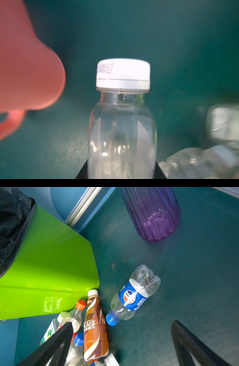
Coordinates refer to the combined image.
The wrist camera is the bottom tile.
Operator: How far does the camera sit from point x=117, y=310?
Robot: Approximately 0.223 m.
Operator: What's the difference between how far the red-capped bottle at x=75, y=315 is and how far the brown coffee bottle at x=95, y=329 is from the camera?
Robot: Approximately 0.074 m.
Operator: is point x=194, y=348 more distant from the lens than point x=4, y=252
Robot: No.
